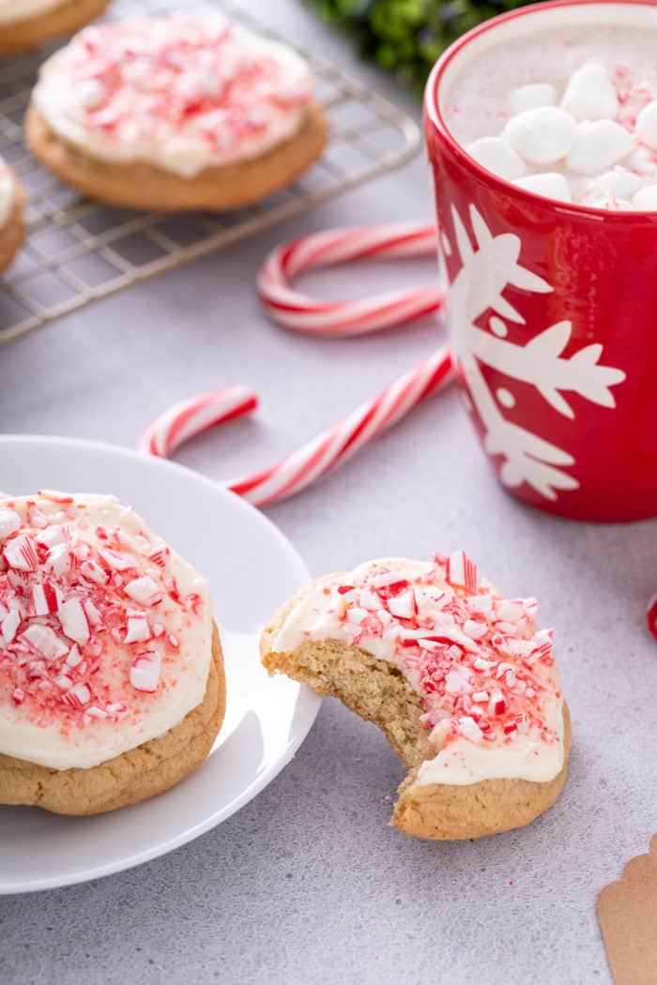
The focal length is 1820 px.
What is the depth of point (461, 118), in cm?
48.2
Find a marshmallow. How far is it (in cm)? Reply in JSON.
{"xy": [542, 134], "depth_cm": 46.3}
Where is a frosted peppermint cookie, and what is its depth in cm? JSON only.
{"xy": [438, 687], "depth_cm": 42.4}
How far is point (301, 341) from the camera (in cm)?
59.3
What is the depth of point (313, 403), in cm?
56.9
